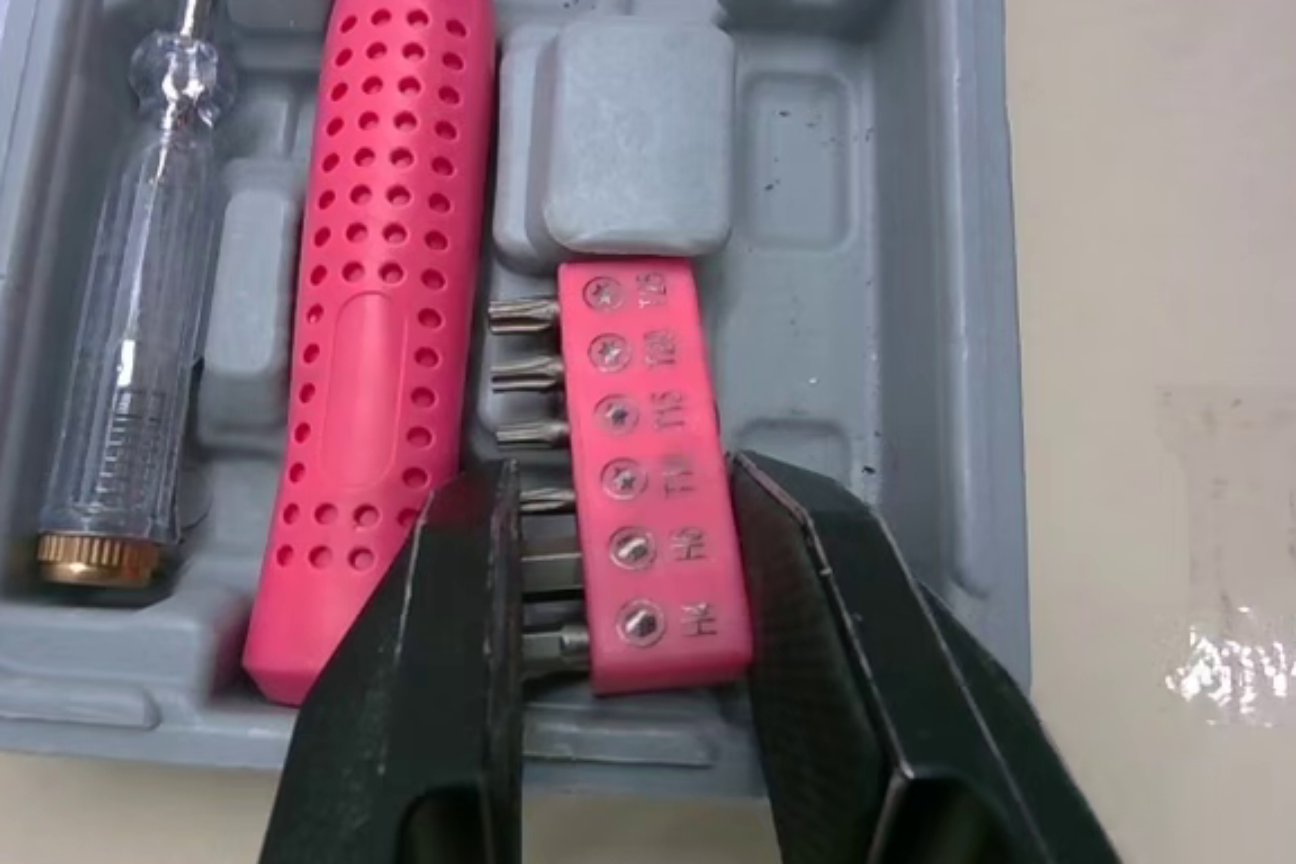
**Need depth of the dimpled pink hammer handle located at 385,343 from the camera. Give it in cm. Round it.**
~10 centimetres

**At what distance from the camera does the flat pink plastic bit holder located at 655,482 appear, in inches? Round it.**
~4 inches

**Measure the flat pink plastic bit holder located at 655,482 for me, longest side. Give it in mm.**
~48 millimetres

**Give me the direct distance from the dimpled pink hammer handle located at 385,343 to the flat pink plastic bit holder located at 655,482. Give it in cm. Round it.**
~3 centimetres

